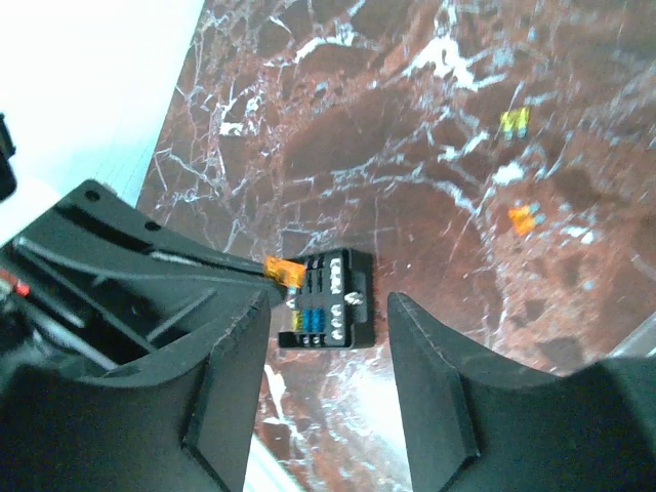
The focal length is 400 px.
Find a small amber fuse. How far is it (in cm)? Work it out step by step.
Pixel: (285, 272)
Endpoints: (264, 267), (303, 277)
Apparent size = sqrt((303 - 264)^2 + (277 - 267)^2) = 40 px
Physical size: about 1.9 cm
Distance = focal length * physical size / apparent size = 400 * 1.9 / 40 = 19.0 cm
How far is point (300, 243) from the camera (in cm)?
41.6
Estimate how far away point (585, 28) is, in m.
0.273
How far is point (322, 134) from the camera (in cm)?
42.0
